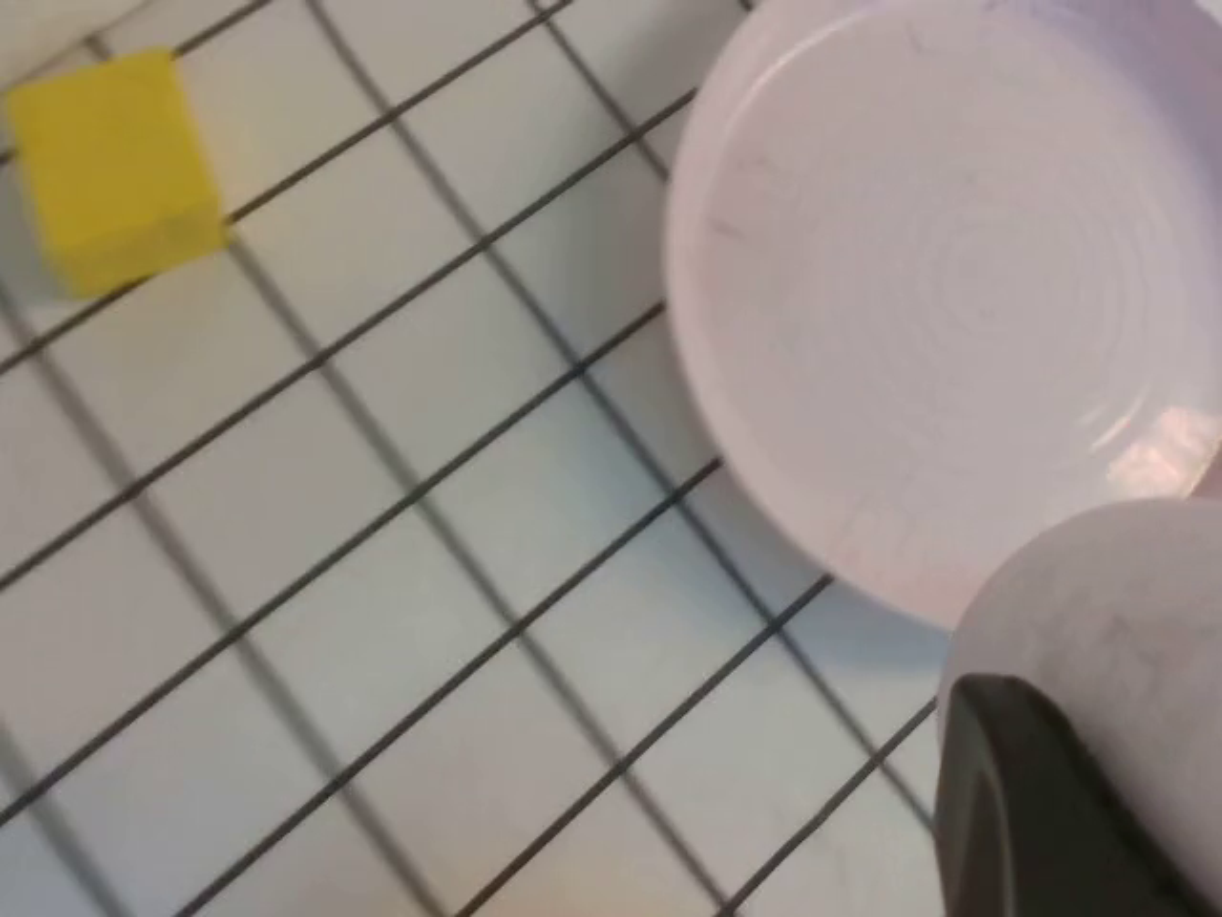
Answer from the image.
At what distance from the camera does the yellow block at pixel column 113, row 170 appear?
11.5 inches
Tell me the width of the yellow block at pixel column 113, row 170 in the real world.
1.7 inches
